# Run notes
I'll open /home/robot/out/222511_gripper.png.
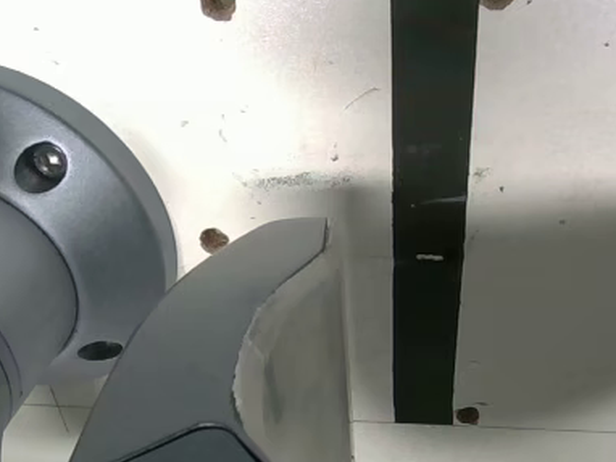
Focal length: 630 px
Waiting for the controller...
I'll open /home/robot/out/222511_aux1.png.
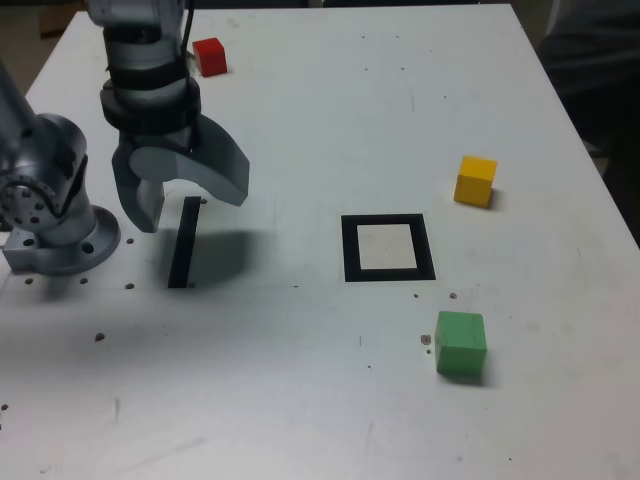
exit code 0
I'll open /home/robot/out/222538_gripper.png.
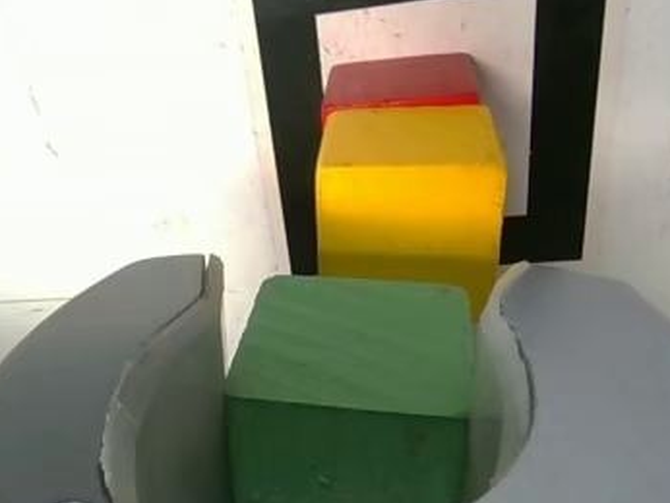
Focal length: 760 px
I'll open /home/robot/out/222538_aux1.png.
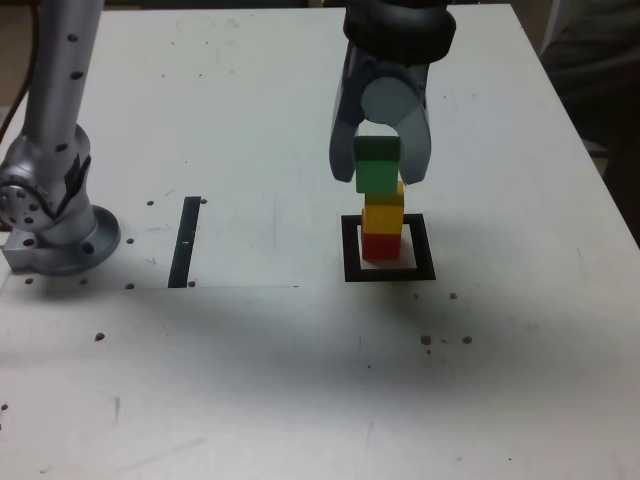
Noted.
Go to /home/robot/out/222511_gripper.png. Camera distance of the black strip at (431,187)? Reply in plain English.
Looks like 16.9 cm.
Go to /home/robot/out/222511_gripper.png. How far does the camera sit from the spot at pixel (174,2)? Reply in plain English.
The spot at pixel (174,2) sits about 15.4 cm away.
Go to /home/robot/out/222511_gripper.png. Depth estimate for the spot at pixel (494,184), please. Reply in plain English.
It's 16.6 cm away.
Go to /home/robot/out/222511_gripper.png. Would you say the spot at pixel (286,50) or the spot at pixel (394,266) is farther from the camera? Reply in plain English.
I'd go with the spot at pixel (394,266).
